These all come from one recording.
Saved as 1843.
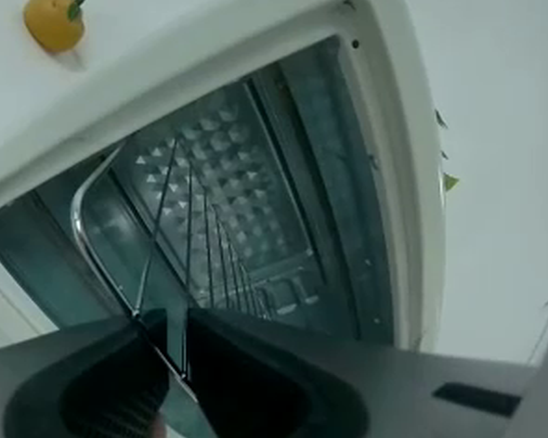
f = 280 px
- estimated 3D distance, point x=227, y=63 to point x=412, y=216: 4.1 in
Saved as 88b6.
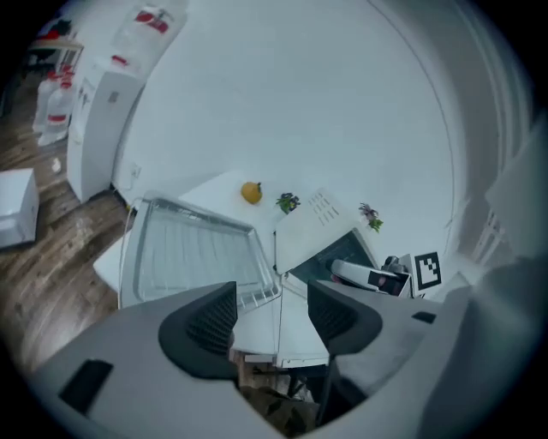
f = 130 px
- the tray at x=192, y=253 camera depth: 8.8 in
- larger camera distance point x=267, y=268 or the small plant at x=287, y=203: the small plant at x=287, y=203
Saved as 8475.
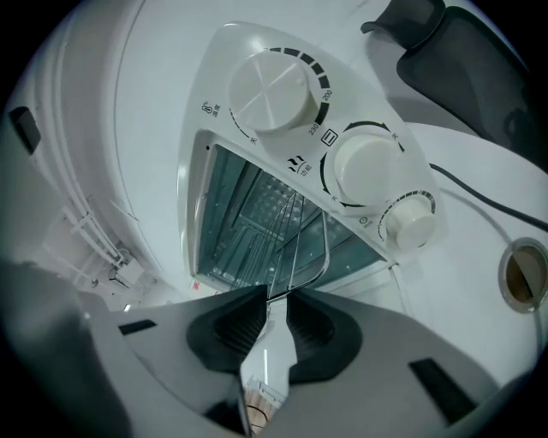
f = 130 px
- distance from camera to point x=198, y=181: 4.0 in
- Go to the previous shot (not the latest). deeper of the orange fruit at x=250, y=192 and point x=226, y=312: the orange fruit at x=250, y=192
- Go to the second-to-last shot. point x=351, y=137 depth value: 20.2 in
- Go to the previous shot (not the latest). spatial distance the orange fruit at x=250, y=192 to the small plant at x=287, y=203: 7.2 in
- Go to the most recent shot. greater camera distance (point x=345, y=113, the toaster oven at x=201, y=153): the toaster oven at x=201, y=153
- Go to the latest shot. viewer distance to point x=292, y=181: 3.2 in
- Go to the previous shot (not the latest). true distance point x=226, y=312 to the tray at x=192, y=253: 7.6 in
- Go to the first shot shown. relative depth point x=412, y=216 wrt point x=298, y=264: -12.7 in
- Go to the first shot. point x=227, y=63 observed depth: 3.4 in
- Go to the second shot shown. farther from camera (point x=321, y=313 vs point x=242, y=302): point x=242, y=302
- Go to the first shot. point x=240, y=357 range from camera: 3.3 in
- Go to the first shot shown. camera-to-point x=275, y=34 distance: 3.3 in
